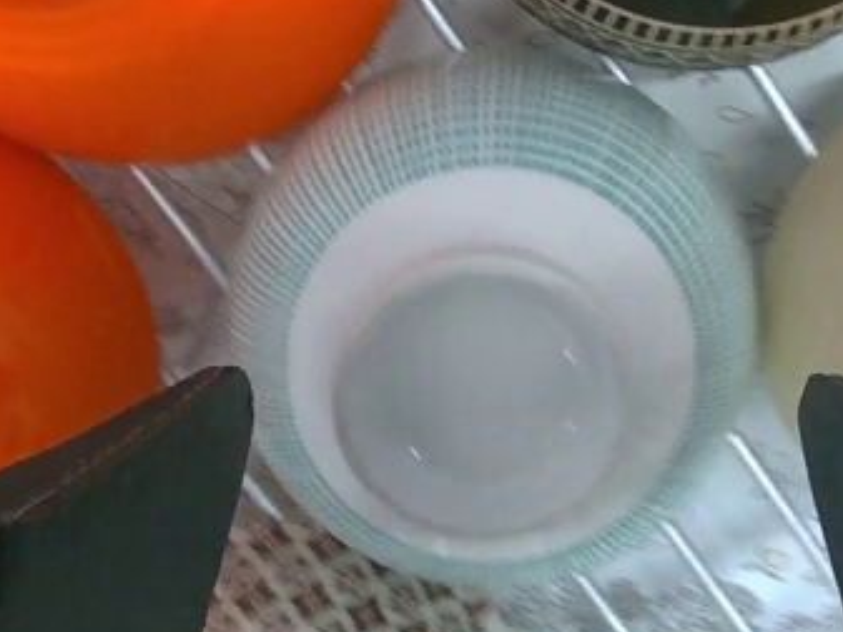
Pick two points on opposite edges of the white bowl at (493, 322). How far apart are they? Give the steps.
Physical span ≈ 9.7 cm
Edge pixels: (422, 70), (567, 571)
Span in pixels = sqrt((567 - 422)^2 + (571 - 70)^2) = 522 px
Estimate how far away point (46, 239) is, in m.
0.187
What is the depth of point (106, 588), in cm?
10.3
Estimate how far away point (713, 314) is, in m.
0.179
